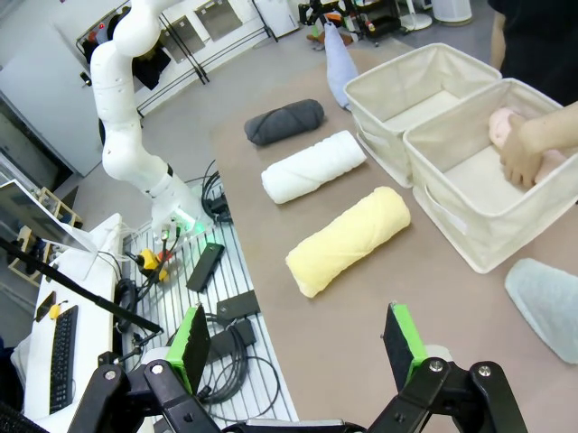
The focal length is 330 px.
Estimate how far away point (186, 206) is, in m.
0.985
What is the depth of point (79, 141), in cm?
372.2
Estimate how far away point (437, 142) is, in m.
0.525
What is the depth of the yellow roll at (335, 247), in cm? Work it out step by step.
Actual size ≈ 21.7 cm
Edges: (295, 278), (401, 198)
Size in the image = √((401 - 295)² + (278 - 198)²) = 133 px
Distance from the camera = focal length · actual size / size in the image = 330 · 21.7 / 133 = 53.8 cm
